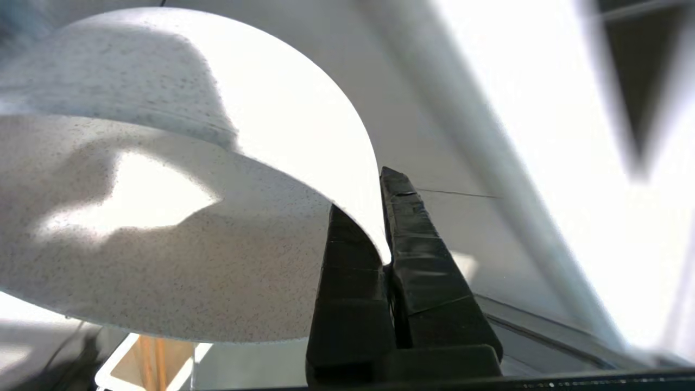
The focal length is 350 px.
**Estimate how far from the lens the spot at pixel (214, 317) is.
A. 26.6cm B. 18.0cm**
B

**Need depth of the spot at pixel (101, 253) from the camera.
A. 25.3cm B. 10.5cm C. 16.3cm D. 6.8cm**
C

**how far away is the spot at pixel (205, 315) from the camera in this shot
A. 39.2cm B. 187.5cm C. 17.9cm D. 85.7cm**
C

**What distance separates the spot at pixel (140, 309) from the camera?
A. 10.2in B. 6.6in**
B

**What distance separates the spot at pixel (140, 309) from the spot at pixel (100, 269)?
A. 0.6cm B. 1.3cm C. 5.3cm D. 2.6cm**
D

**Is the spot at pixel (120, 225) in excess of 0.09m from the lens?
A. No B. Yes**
B

